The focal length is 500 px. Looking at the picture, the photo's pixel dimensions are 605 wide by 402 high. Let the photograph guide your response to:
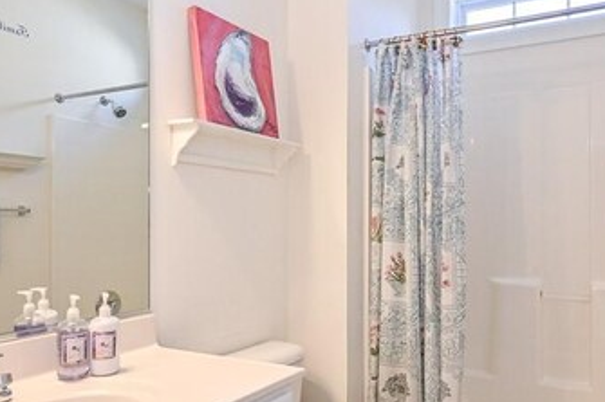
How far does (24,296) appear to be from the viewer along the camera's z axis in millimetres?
1230

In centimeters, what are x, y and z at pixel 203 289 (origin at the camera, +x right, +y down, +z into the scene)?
(-33, 30, 171)

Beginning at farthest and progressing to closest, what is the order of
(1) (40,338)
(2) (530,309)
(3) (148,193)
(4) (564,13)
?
(2) (530,309) → (4) (564,13) → (3) (148,193) → (1) (40,338)

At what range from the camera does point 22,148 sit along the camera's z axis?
49.5 inches

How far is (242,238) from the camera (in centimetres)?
189

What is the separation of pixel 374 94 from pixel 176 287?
3.61 feet

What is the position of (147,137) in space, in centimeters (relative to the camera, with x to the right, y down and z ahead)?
(-45, -18, 155)

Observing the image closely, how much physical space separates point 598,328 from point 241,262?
1.67 meters

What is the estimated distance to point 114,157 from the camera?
1466 millimetres

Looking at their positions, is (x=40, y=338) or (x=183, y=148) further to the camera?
(x=183, y=148)

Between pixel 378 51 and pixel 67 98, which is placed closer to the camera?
pixel 67 98

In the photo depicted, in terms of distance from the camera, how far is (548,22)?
243 cm

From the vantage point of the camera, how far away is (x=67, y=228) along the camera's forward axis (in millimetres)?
1344

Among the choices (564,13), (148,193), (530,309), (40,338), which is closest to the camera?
(40,338)

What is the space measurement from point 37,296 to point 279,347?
88cm

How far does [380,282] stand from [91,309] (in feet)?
3.54

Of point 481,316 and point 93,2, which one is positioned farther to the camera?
point 481,316

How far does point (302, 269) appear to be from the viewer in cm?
208

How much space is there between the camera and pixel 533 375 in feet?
7.61

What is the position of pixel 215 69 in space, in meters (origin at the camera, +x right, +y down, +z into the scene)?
(-0.28, -0.43, 1.74)

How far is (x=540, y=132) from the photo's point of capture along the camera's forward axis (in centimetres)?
239

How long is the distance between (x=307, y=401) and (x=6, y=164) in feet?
4.60

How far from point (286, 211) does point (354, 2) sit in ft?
2.94
